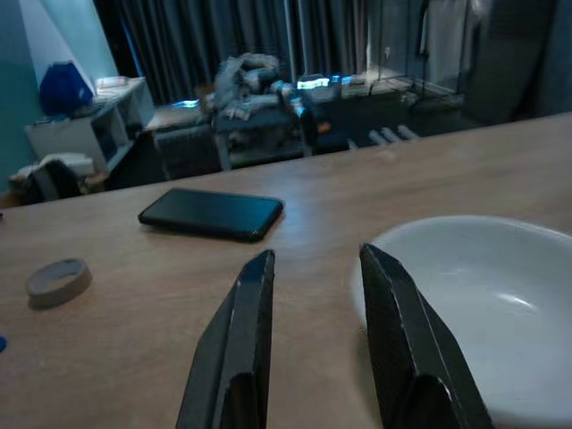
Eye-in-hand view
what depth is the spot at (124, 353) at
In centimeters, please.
25.5 centimeters

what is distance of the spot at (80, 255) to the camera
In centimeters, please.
37.2 centimeters

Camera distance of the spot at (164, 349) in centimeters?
25.4 centimeters

